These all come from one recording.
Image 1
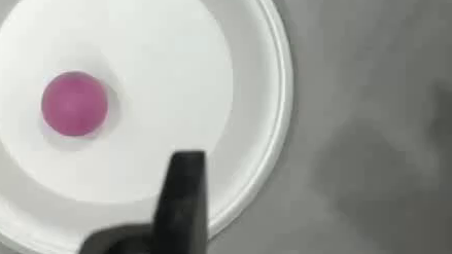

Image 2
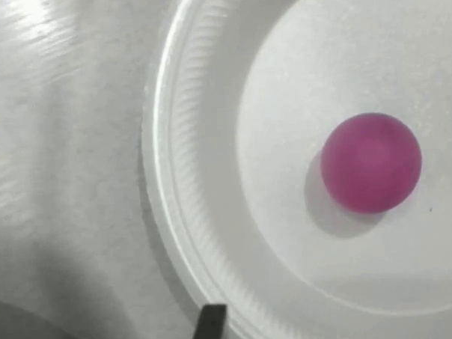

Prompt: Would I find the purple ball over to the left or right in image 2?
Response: Right.

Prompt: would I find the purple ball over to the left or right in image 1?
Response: Left.

